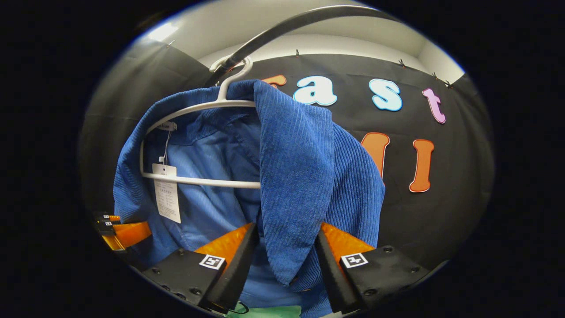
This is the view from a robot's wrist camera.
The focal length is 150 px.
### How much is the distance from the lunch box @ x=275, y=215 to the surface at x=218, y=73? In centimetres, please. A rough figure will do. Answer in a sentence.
I'd need a view that shows the lunch box, and this one doesn't.

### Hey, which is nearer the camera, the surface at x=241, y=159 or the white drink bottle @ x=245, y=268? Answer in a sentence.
I don't see any white drink bottle in this image.

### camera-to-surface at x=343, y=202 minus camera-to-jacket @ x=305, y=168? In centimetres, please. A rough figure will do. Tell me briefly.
by 2 centimetres

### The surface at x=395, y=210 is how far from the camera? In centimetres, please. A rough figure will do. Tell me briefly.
Estimated at 51 centimetres.

